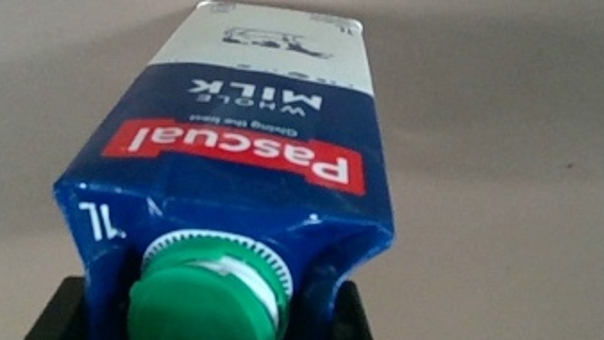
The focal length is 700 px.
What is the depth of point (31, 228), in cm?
36.0
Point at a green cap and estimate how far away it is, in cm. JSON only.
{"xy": [208, 297], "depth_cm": 12.7}
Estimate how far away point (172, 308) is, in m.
0.13
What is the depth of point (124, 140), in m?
0.15
